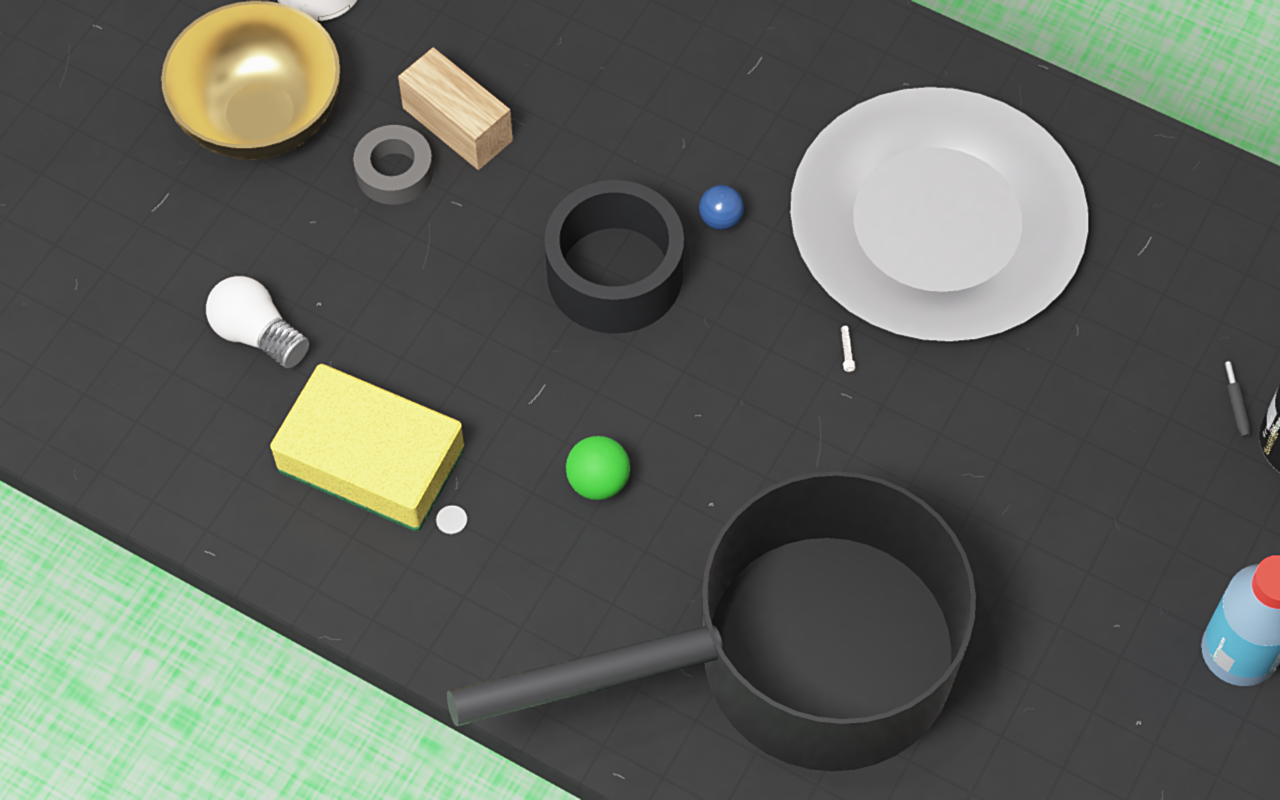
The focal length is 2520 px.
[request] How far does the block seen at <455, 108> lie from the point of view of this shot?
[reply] About 1.80 meters from the camera.
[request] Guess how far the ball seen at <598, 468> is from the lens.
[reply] It's about 1.67 meters away.
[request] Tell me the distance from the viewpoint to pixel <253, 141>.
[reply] Looks like 1.83 meters.
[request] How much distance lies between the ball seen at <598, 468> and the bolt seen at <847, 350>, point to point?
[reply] They're about 0.21 meters apart.
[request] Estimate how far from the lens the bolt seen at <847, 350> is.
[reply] Depth: 1.75 meters.
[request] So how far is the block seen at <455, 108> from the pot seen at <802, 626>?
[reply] Somewhere around 0.45 meters.
